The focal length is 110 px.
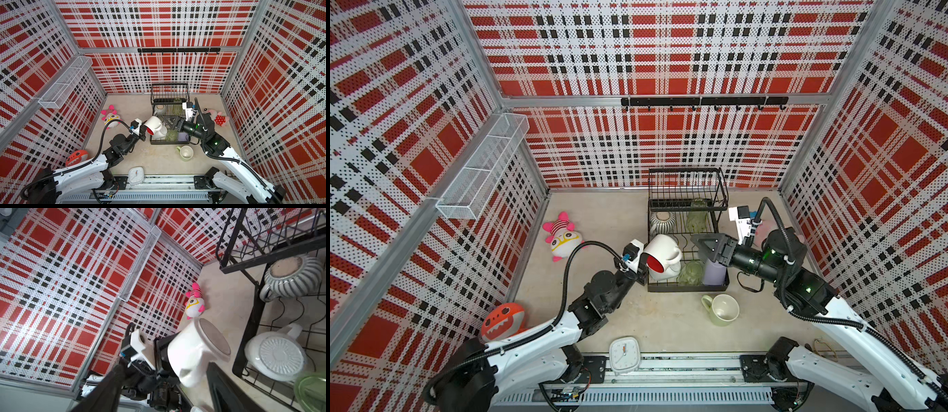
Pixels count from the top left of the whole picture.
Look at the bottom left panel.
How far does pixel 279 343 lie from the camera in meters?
0.24

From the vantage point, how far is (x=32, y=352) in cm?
54.8

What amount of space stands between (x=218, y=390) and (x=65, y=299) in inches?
29.95

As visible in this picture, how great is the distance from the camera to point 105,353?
666 millimetres

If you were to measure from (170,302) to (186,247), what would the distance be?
378mm

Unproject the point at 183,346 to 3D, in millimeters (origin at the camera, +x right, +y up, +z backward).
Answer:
(32, -60, -194)

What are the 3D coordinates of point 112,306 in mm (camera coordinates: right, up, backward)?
(-297, 11, -656)

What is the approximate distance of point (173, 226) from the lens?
0.70 m

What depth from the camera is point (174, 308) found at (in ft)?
2.75

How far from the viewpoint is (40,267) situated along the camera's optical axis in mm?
552

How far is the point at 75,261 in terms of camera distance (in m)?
0.61

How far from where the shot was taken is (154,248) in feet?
2.53

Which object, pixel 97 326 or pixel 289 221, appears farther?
pixel 97 326

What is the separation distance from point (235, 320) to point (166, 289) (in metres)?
0.48

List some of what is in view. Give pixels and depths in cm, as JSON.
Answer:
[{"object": "upturned white mug", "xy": [275, 354], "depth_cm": 23.7}]

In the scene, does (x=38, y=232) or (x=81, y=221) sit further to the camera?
(x=81, y=221)

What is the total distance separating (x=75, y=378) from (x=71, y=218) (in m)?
0.79

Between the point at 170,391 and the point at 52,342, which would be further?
the point at 52,342
